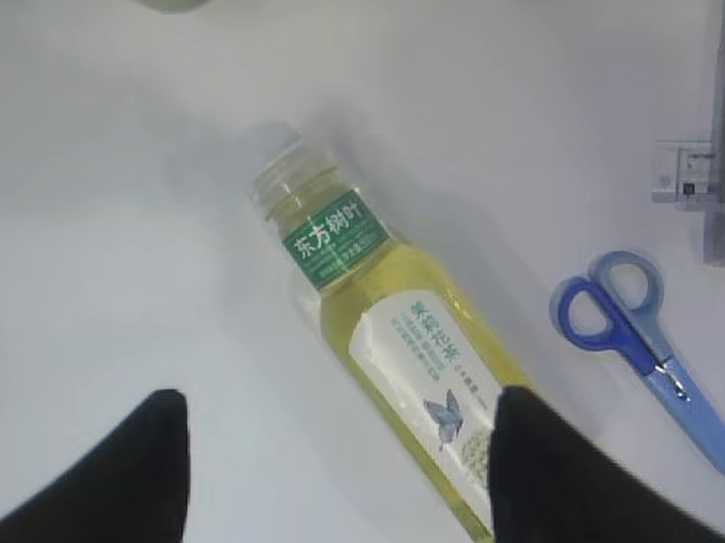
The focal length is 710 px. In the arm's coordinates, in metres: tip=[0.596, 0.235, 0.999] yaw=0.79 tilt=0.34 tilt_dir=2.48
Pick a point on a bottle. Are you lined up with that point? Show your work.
Bottle: at (391, 337)
Spot straight below the gripper: (351, 315)
Error right in the image: about 0.016 m
Error up in the image: about -0.009 m
Image right, in the arm's axes = (cos(yaw), sin(yaw)) = (cos(0.79), sin(0.79)) = (0.704, 0.710)
Image up, in the arm's axes = (-sin(yaw), cos(yaw)) = (-0.710, 0.704)
Move = error right * image right + error up * image up = 0.016 * (0.704, 0.710) + (-0.009) * (-0.710, 0.704) = (0.018, 0.005) m
Goal = tip + move = (0.596, 0.235) + (0.018, 0.005) = (0.614, 0.240) m
Distance to move = sqrt(0.018^2 + 0.005^2) = 0.019 m
Lined up (within 0.02 m)? 0.019 < 0.02, so yes
